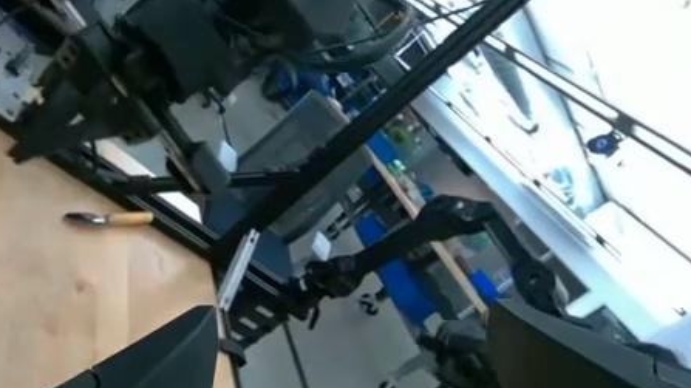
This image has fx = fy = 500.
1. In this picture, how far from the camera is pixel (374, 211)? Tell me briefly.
In camera coordinates, pixel (374, 211) has a depth of 4.86 m.
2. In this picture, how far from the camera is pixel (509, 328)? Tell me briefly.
In camera coordinates, pixel (509, 328) has a depth of 0.10 m.
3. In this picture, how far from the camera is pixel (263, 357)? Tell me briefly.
In camera coordinates, pixel (263, 357) has a depth of 2.51 m.
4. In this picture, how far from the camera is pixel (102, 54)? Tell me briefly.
In camera coordinates, pixel (102, 54) has a depth of 0.30 m.
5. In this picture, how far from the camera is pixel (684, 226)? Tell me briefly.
In camera coordinates, pixel (684, 226) has a depth of 4.14 m.
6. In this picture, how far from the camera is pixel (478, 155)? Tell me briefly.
In camera coordinates, pixel (478, 155) has a depth of 5.28 m.
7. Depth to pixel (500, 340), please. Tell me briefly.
Pixel (500, 340) is at a depth of 0.10 m.
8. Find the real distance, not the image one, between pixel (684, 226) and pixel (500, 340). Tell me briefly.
Pixel (684, 226) and pixel (500, 340) are 4.83 m apart.
